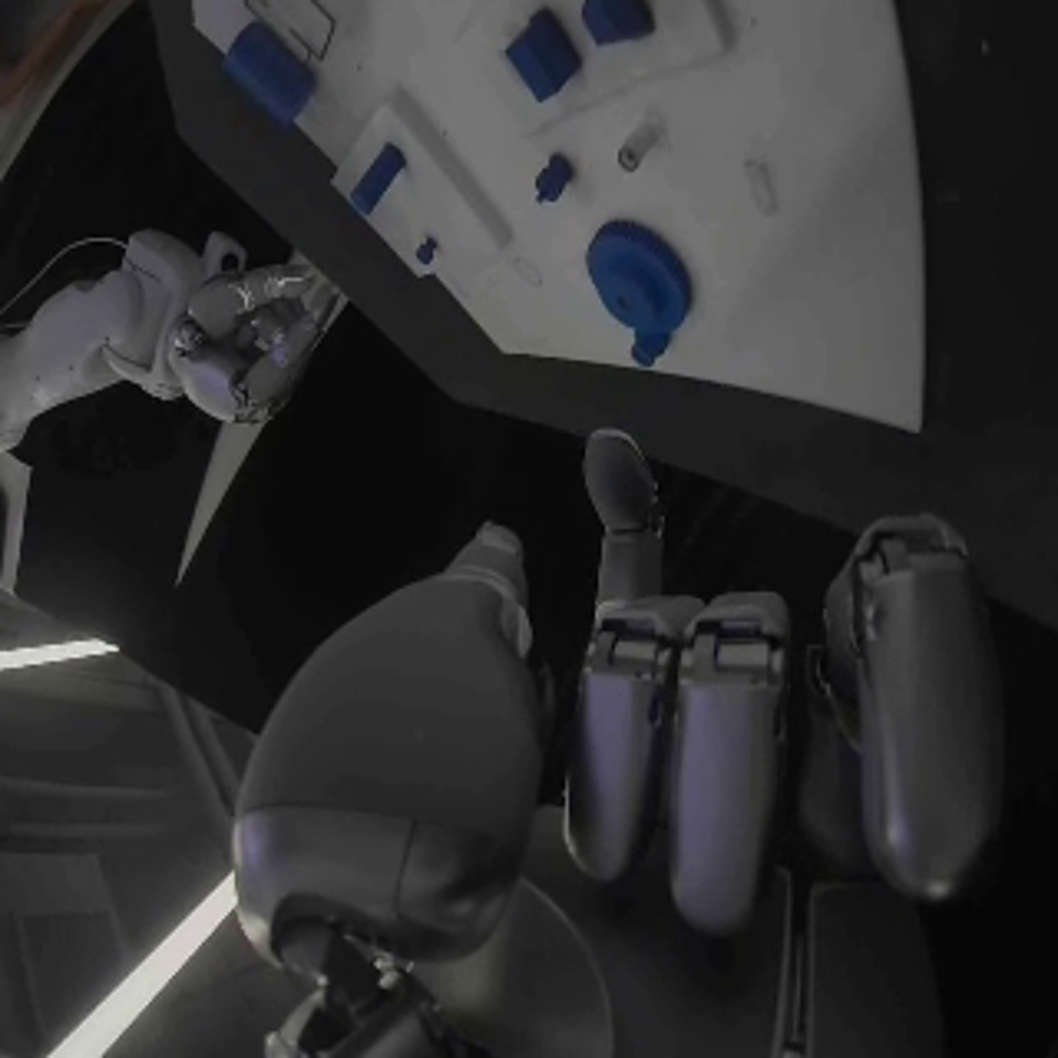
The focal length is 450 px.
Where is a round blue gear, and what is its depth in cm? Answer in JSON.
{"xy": [639, 279], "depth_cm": 21.7}
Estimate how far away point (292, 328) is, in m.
0.301
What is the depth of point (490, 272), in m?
0.338
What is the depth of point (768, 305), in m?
0.195
